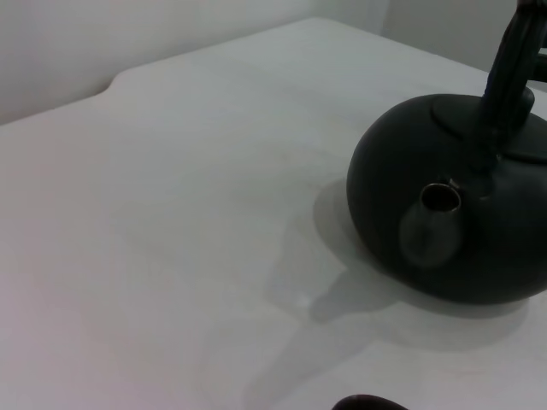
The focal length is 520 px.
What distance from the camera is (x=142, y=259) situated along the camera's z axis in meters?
0.28

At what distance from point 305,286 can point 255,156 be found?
14.2cm

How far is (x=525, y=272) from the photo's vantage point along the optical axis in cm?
25.5

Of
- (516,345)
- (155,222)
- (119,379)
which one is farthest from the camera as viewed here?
(155,222)

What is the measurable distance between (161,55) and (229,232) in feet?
0.94

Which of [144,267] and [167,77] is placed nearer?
[144,267]

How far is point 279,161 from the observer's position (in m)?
0.40

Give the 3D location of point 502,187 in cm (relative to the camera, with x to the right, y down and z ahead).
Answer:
(11.0, -0.9, 24.6)

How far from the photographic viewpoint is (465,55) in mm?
893

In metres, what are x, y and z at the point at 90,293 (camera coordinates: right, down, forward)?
(-0.087, 0.042, 0.258)

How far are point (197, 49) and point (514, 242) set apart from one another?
1.395 ft

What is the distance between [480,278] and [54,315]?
0.20 metres

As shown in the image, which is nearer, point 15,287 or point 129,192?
point 15,287

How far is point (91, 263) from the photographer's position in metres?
0.28

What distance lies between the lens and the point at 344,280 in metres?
0.30

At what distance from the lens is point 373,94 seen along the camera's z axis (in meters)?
0.55

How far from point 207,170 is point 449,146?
17.3cm

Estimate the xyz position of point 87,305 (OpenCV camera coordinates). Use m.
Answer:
(-0.086, 0.047, 0.251)

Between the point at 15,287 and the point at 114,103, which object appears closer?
the point at 15,287

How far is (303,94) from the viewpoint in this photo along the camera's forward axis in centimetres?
51.6

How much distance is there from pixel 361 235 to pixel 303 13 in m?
0.52

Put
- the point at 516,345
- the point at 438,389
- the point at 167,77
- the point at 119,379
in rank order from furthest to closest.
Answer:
the point at 167,77
the point at 516,345
the point at 438,389
the point at 119,379

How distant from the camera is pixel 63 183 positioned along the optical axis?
1.080 feet
